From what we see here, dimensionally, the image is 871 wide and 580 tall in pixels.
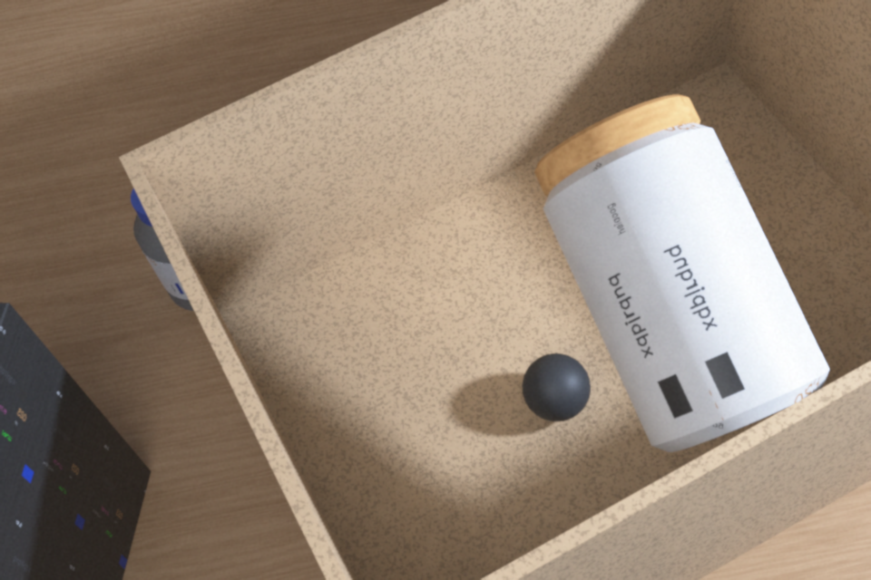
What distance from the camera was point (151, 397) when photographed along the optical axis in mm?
746

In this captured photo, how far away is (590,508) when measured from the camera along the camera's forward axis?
674mm

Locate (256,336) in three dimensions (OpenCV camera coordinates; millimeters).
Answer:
(-114, 30, 757)

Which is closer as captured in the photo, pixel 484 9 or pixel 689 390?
pixel 689 390

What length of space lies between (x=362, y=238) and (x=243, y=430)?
0.15 metres

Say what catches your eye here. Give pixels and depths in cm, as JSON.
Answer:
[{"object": "ball", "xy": [556, 387], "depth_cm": 67.3}]

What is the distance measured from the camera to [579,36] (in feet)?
2.38

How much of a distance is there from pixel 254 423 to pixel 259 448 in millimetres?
186

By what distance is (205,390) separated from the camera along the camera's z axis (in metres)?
0.74

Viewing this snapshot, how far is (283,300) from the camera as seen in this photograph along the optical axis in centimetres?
76.8

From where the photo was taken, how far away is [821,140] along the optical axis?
756 mm

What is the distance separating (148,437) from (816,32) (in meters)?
0.47

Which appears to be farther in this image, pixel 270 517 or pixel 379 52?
pixel 270 517

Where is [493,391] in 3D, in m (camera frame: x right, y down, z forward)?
(0.035, 0.061, 0.718)

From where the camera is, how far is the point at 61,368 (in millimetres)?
598

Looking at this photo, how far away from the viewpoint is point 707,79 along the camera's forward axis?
0.82 metres

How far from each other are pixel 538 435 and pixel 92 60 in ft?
1.50

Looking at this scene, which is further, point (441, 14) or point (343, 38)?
point (343, 38)
